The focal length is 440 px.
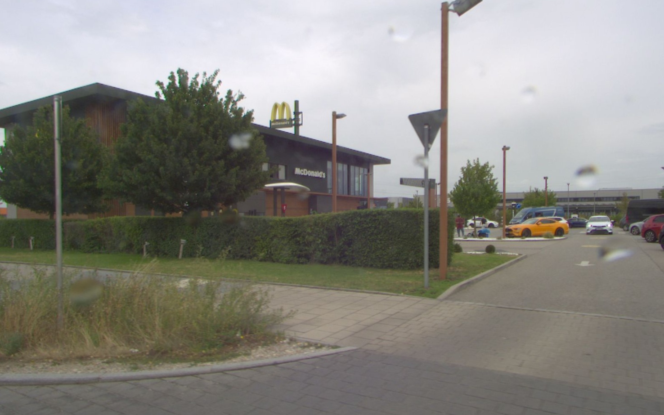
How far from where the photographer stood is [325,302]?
7404 mm

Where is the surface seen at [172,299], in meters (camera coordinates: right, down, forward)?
(-2.29, 1.28, 6.37)

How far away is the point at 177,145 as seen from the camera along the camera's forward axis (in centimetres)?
1426

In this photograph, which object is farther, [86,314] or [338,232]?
[338,232]

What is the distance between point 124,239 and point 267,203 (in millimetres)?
24599

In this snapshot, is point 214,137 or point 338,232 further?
point 214,137

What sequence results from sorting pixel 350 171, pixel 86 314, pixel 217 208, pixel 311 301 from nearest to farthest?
pixel 86 314, pixel 311 301, pixel 217 208, pixel 350 171

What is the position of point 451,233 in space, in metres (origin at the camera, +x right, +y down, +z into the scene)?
(3.21, 0.68, 11.68)

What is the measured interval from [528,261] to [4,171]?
74.7 ft

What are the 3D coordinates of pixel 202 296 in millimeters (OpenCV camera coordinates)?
(-1848, 1227, 6334)

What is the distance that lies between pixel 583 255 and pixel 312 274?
1072 cm

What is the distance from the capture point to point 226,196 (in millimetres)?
15207

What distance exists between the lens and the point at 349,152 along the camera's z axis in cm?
5209

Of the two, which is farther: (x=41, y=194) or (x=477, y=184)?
(x=477, y=184)

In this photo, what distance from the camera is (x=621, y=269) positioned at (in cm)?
1137

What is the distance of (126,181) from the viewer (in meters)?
14.9

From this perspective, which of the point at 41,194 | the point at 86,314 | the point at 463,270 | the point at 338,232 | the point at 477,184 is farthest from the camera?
the point at 477,184

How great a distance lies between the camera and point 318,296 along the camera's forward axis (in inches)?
313

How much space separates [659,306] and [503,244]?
16.7m

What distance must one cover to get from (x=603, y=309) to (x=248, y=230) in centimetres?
1057

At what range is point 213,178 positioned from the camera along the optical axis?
14796mm

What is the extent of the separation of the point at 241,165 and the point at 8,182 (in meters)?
12.7

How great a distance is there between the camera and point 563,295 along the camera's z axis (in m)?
7.66
